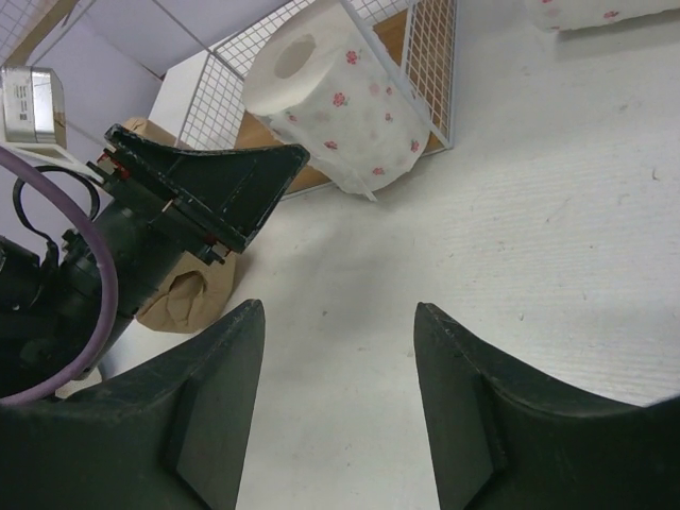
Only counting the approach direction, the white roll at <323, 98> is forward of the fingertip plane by eight inches.
